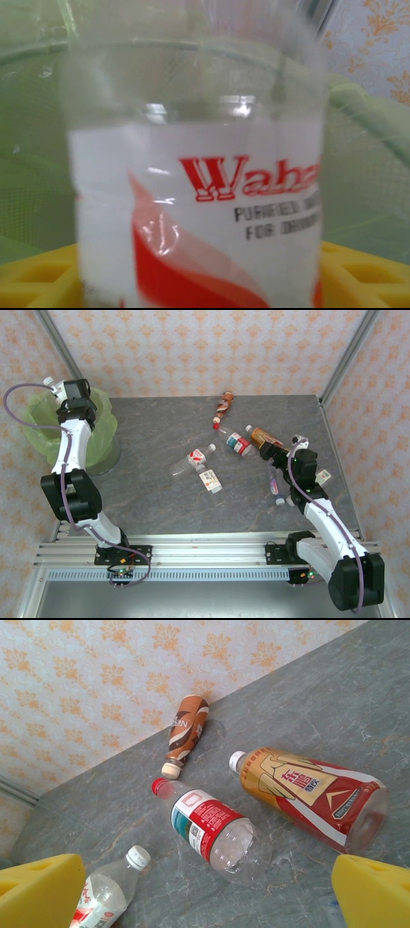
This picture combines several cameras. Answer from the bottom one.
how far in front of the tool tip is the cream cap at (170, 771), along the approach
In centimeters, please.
33.1 centimeters more.
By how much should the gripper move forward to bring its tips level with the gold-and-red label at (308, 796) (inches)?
5.0 inches or so.
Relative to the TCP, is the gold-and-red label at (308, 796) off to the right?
yes
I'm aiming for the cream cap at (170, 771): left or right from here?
Left, I think.
